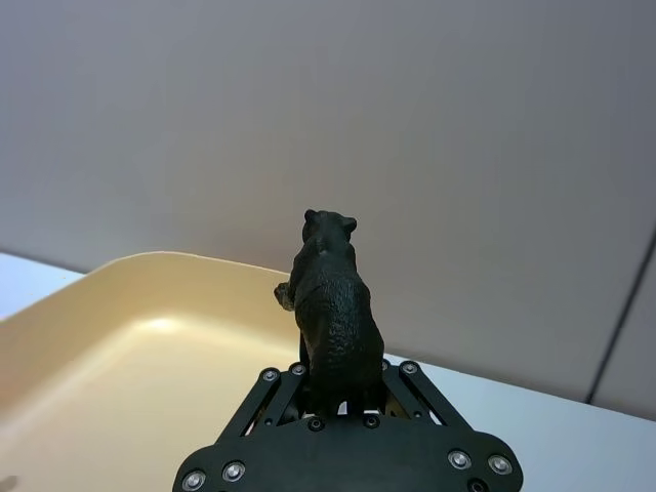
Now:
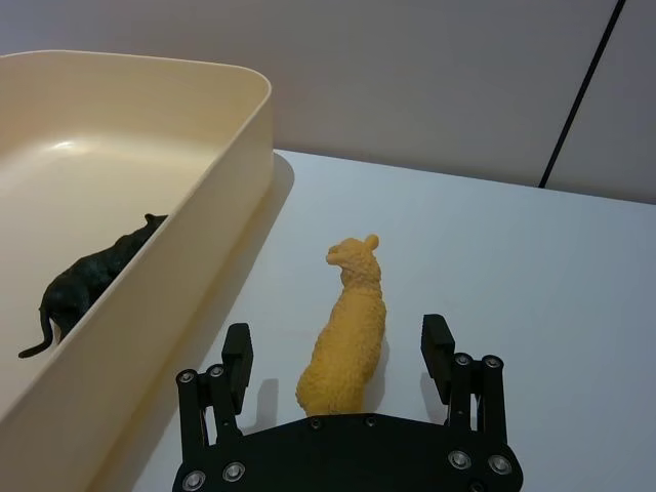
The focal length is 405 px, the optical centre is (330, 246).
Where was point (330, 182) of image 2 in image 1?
hidden
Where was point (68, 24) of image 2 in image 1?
[181, 227]
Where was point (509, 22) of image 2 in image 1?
[551, 268]
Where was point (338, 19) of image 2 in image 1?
[406, 250]
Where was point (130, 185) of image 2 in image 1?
[211, 369]
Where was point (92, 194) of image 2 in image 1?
[178, 376]
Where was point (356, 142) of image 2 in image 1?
[412, 343]
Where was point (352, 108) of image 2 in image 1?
[411, 315]
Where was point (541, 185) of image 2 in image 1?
[587, 400]
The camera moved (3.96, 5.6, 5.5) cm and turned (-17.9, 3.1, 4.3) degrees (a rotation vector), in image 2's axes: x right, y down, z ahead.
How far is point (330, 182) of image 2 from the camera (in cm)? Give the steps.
Same point in image 1: hidden, so can't triangulate
Depth ≈ 33.9 cm
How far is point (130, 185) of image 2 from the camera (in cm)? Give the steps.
Same point in image 1: (211, 369)
Lens distortion: small
Corrected for the turn = (211, 369) rotated by (17.9, -3.1, -4.3) degrees = (198, 249)
Parallax in x = 198 − 130 = 68 px
Pixels from centre = 198 − 330 = -132 px
Depth = (focal length × move right − pixels from centre × move ahead) / parallax = (405 × 3.96 − (-132) × 5.5) / 68 = (1603.8 − (-726)) / 68 = 2329.8 / 68 = 34.3 cm
